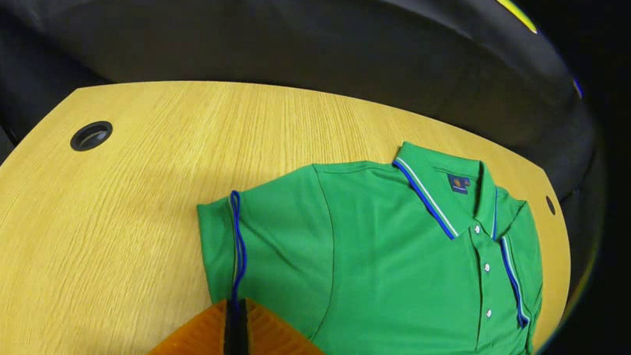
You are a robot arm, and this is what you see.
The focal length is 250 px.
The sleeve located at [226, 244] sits 15.1 cm from the camera.
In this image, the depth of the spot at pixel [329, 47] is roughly 28.0 cm.
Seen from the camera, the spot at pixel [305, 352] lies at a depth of 8.0 cm.
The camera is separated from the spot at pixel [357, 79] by 32.3 cm.
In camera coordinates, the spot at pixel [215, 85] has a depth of 29.8 cm.
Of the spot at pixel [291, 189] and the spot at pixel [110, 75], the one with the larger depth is the spot at pixel [110, 75].
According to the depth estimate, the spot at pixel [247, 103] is 27.5 cm from the camera.
